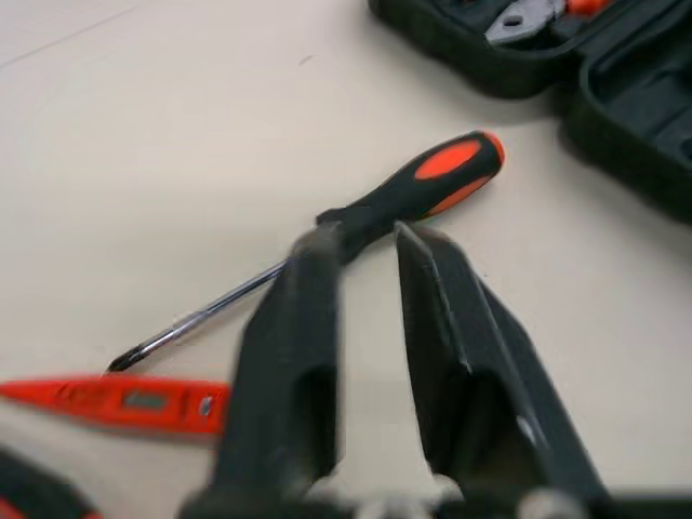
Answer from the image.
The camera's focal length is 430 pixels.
1. Please report the distance between the lens and the orange tester pen @ (119, 399).
6.3 inches
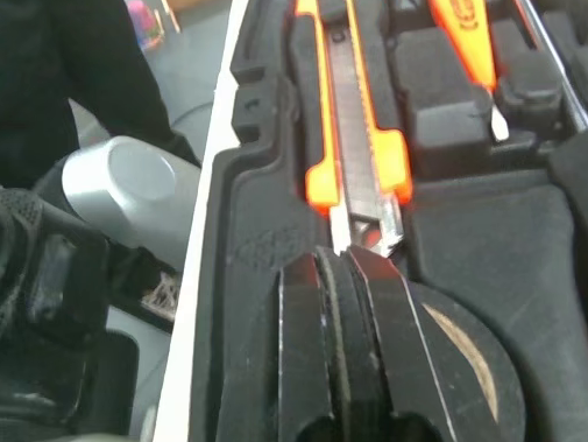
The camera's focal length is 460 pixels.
2. Please report the distance between the lens and the tool case @ (248, 234).
4.7 inches
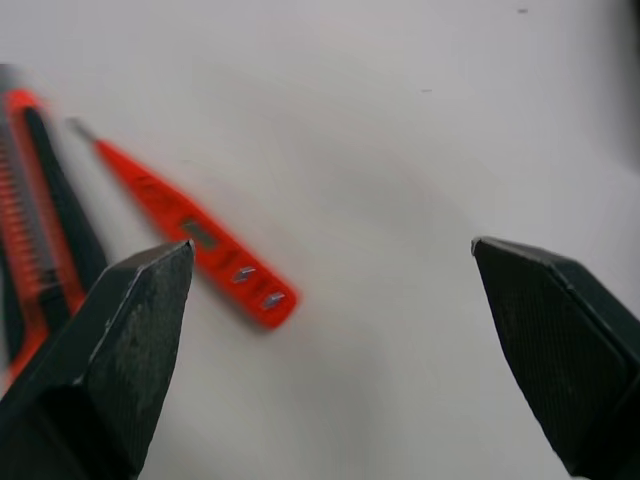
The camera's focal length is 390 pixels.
3. Please report the distance between the lens and the point at (76, 188).
6.6 inches
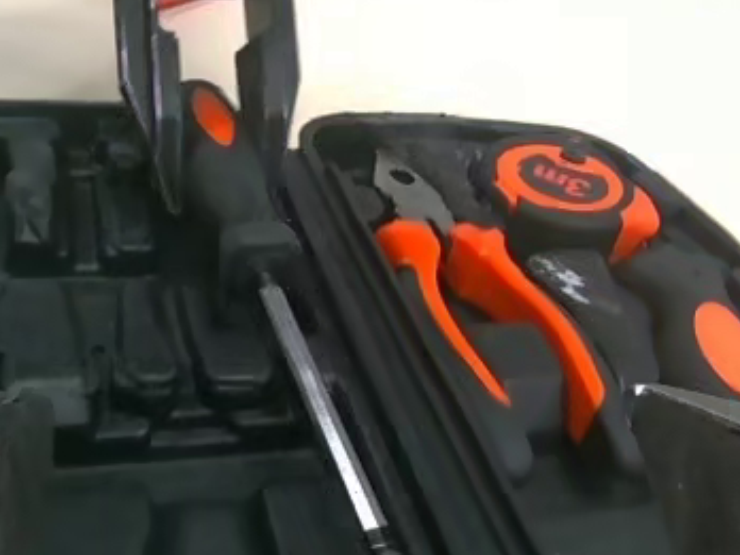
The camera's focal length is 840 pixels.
4. Please report the distance between the lens and the point at (194, 288).
9.3 inches
